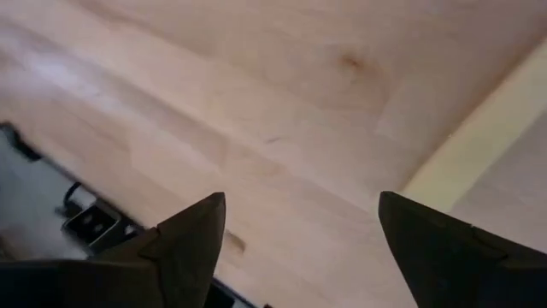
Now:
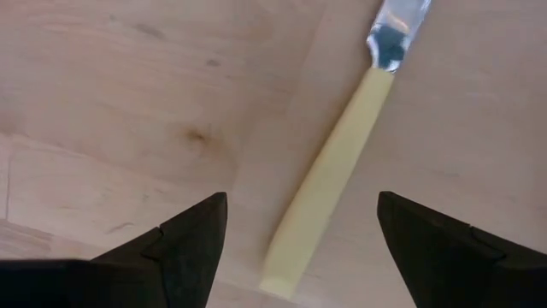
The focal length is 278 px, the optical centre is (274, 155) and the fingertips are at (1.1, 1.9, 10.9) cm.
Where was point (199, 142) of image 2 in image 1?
[353, 68]
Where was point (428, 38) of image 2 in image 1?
out of view
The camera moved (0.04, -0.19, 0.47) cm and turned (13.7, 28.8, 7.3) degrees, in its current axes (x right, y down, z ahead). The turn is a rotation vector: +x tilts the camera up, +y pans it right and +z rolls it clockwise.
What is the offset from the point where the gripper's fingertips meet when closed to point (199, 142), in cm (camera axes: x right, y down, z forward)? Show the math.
In image 1: (353, 68)
Lens distortion: small
Without the rotation = (353, 68) rotated by (-13.7, -28.8, -7.3) degrees = (202, 139)
Disparity in x = 202 − 199 = 3 px, too small to triangulate
Depth ≈ 12.6 cm
Right of the camera = (x − centre x) × depth ÷ focal length = (199 − 274) × 12.6 ÷ 278 = -3.4 cm
Down from the camera = (y − centre y) × depth ÷ focal length = (142 − 155) × 12.6 ÷ 278 = -0.6 cm
From the fingertips = (right, down, depth) − fingertips = (-3.4, -0.6, 12.6) − (1.1, 1.9, 10.9) = (-4.5, -2.5, 1.7) cm
Between the fingers? no
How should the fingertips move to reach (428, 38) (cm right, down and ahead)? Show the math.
In image 1: out of view, so can't triangulate
Depth ≈ 11.4 cm
Right of the camera = (x − centre x) × depth ÷ focal length = (428 − 274) × 11.4 ÷ 278 = 6.3 cm
Down from the camera = (y − centre y) × depth ÷ focal length = (38 − 155) × 11.4 ÷ 278 = -4.8 cm
From the fingertips = (right, down, depth) − fingertips = (6.3, -4.8, 11.4) − (1.1, 1.9, 10.9) = (5.2, -6.7, 0.5) cm
Between the fingers? no
